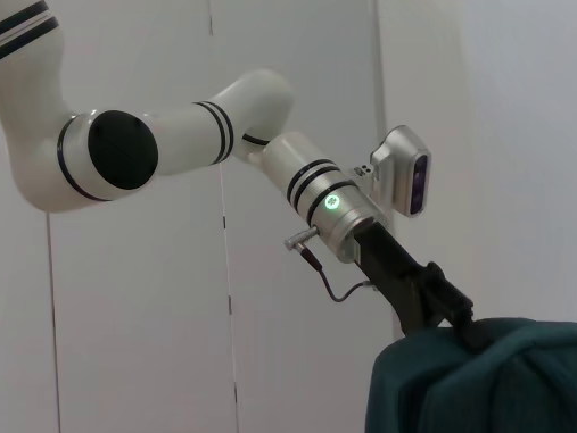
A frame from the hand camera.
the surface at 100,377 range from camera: 4.9 feet
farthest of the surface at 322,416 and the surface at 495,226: the surface at 322,416
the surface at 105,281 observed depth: 4.9 feet
